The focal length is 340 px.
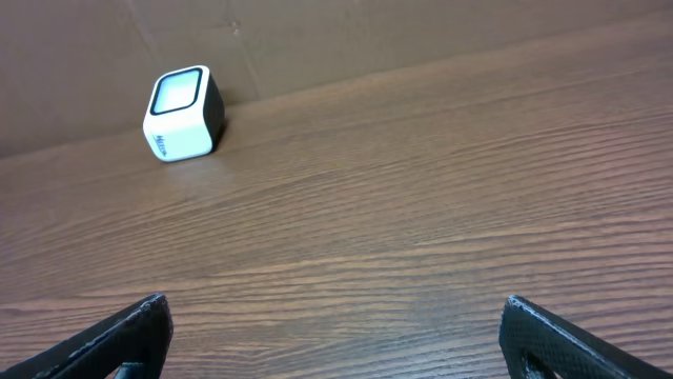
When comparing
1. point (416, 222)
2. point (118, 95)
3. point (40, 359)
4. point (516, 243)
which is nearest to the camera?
point (40, 359)

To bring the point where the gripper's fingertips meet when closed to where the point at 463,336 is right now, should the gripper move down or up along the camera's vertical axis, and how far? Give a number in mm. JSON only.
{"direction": "down", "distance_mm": 56}

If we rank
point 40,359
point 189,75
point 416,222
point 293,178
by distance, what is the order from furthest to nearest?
1. point 189,75
2. point 293,178
3. point 416,222
4. point 40,359

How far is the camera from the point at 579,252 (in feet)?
0.768

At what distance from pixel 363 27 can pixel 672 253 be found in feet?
1.500

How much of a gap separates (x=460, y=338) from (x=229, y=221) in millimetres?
240

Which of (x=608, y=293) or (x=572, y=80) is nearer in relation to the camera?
(x=608, y=293)

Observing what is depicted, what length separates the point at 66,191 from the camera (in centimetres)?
49.6

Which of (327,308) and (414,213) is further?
(414,213)

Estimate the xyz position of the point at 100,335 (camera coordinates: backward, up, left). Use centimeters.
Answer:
(-6.9, -3.0, 4.8)

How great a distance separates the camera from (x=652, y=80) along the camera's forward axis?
369 millimetres

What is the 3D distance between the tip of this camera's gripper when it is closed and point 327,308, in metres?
0.159

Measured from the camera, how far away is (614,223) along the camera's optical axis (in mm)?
245

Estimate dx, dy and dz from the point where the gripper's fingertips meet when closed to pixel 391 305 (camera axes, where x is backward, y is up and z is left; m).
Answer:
(-0.141, -0.047, -0.041)

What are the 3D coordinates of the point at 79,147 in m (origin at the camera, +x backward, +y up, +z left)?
(-0.627, 0.074, 0.471)

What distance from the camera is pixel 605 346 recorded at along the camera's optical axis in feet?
0.210

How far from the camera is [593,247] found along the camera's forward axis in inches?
9.20

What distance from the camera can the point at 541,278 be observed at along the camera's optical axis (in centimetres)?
22.6

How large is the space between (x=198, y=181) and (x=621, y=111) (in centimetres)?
47.5

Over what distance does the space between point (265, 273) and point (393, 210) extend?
0.125 metres

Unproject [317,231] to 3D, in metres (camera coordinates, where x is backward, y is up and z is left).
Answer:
(-0.310, -0.039, 0.015)

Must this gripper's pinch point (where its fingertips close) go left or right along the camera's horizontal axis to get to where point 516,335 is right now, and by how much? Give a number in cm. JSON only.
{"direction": "right", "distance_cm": 4.7}

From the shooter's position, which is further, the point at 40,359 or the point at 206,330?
the point at 206,330

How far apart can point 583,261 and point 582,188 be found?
0.077 meters

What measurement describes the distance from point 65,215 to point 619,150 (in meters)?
0.624

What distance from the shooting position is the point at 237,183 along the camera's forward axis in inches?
15.85

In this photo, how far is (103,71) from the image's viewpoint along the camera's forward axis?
0.579m
